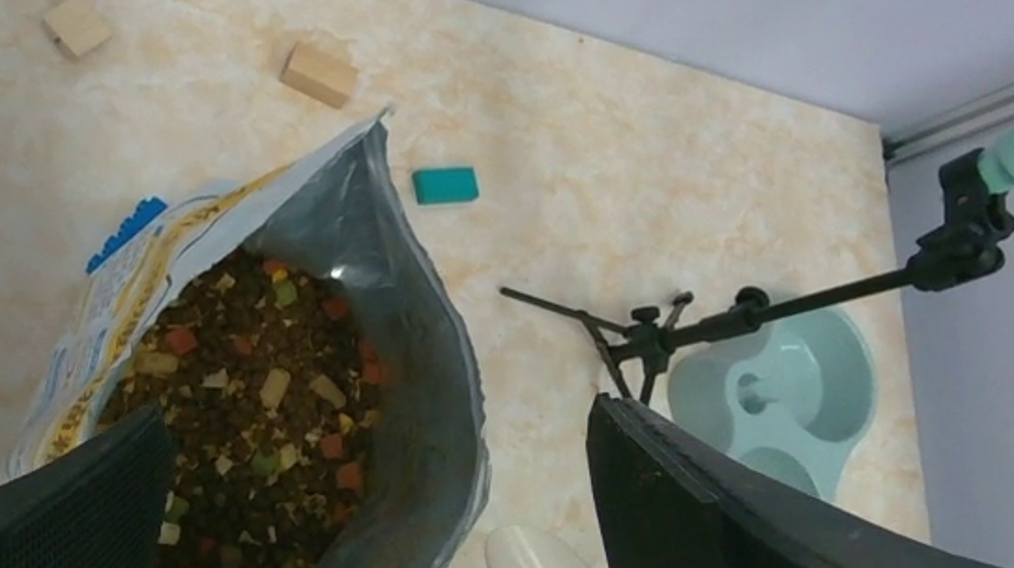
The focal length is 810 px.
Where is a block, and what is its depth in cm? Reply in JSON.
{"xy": [318, 75], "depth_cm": 59.2}
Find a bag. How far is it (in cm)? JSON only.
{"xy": [313, 215], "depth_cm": 32.3}
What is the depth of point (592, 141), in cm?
71.6
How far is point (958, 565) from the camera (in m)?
0.075
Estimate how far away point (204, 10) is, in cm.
59.1
